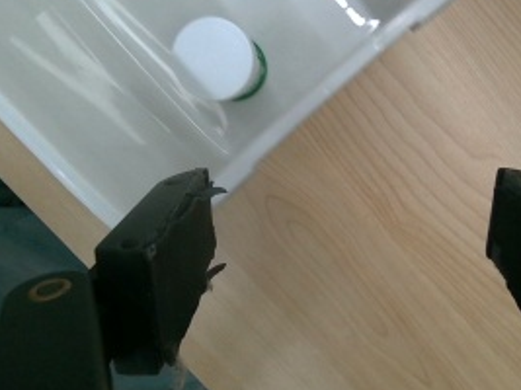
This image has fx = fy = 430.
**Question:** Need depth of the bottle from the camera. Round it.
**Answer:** around 8 inches

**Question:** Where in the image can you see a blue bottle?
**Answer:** not in view

